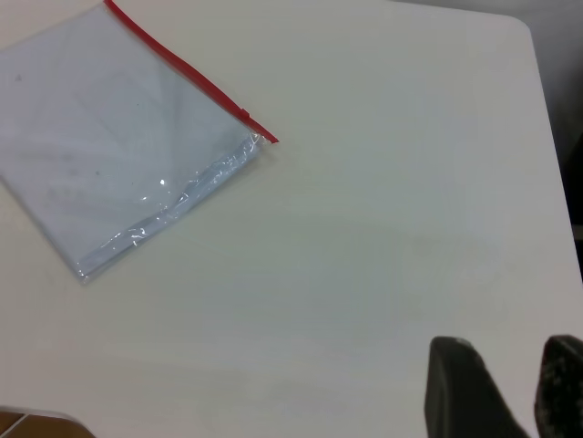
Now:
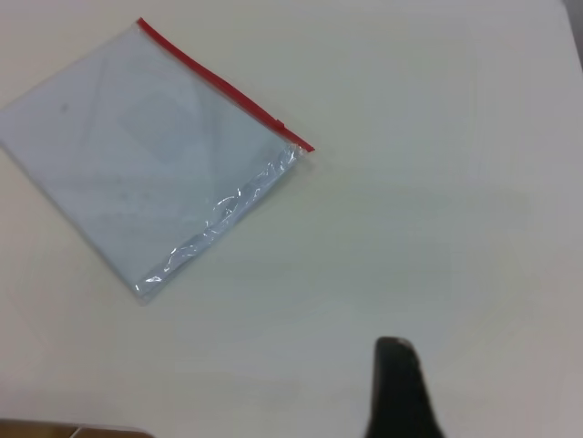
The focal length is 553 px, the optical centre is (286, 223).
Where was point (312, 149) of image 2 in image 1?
[276, 140]
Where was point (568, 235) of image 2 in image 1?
[524, 244]
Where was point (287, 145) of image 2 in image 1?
[250, 134]
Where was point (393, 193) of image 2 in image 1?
[355, 191]
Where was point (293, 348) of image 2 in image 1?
[241, 338]
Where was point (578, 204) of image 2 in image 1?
[535, 215]
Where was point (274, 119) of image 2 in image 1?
[239, 108]
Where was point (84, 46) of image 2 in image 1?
[46, 19]
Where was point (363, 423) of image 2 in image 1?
[309, 420]
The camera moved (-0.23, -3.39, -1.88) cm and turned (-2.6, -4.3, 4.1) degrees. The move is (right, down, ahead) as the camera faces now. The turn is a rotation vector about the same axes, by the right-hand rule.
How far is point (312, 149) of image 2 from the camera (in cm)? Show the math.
Match in image 1: (276, 140)
Lens distortion: small
Corrected for the turn = (276, 140) rotated by (2.6, 4.3, -4.1) degrees = (311, 114)
Shift in y = 114 - 149 = -35 px
Pixels from centre = 114 - 223 = -109 px
Depth = (focal length × move down - pixels from centre × move ahead) / shift = (553 × (-3.39) - (-109) × (-1.88)) / (-35) = (-1874.67 - 204.92) / (-35) = -2079.59 / (-35) = 59.4 cm
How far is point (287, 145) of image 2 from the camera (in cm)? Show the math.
Match in image 1: (250, 134)
Lens distortion: small
Corrected for the turn = (250, 134) rotated by (2.6, 4.3, -4.1) degrees = (284, 110)
Shift in y = 110 - 145 = -35 px
Pixels from centre = 110 - 223 = -113 px
Depth = (focal length × move down - pixels from centre × move ahead) / shift = (553 × (-3.39) - (-113) × (-1.88)) / (-35) = (-1874.67 - 212.44) / (-35) = -2087.11 / (-35) = 59.6 cm
